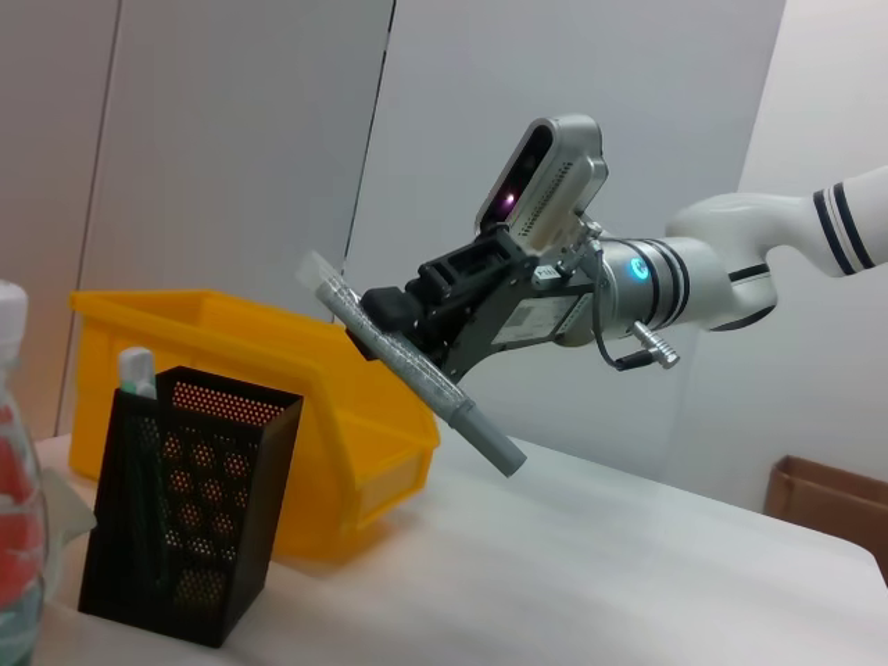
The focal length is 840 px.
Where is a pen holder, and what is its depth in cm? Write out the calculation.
Pixel: (194, 512)
Opposite edges: (159, 633), (213, 375)
Size in the image = √((213 − 159)² + (633 − 375)²) = 264 px
Physical size ≈ 13.2 cm
Distance from the camera = focal length × physical size / size in the image = 840 × 13.2 / 264 = 42.0 cm
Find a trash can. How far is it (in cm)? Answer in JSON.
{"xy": [333, 418], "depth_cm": 48.5}
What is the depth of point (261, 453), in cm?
39.3
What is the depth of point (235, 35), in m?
0.71
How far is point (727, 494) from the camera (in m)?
3.07
